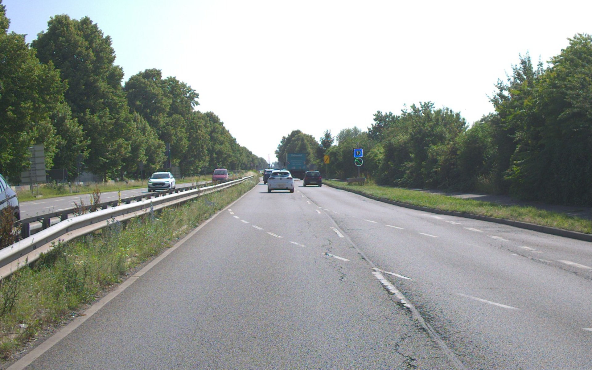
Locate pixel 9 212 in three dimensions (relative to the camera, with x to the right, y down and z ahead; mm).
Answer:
(-3335, 360, 12378)

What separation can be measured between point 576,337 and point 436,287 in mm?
4089

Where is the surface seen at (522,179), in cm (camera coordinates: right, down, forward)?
(926, -7, 4272)

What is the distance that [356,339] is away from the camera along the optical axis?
957cm

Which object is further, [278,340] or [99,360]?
[278,340]

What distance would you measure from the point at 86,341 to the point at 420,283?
6135 millimetres

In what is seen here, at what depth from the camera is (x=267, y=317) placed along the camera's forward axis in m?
10.9

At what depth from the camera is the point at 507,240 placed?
2318cm

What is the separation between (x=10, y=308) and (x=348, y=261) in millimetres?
9006

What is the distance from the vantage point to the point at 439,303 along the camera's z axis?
481 inches

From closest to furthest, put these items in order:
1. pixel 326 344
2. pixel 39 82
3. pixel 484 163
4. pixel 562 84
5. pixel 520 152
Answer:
pixel 326 344
pixel 562 84
pixel 520 152
pixel 484 163
pixel 39 82

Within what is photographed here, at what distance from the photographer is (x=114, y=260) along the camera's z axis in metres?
14.8

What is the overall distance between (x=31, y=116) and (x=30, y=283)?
64.7 metres

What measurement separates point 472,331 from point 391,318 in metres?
1.05

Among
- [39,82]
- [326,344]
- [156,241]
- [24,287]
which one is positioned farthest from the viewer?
[39,82]

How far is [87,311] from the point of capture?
1096 cm

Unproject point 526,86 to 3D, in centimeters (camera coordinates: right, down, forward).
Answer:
(1018, -411, 4621)

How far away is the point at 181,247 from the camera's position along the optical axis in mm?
19686

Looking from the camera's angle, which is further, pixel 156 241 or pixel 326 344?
pixel 156 241

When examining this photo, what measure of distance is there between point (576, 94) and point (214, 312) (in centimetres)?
2978

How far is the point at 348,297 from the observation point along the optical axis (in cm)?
1256

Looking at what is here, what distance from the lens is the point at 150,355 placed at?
8.66m
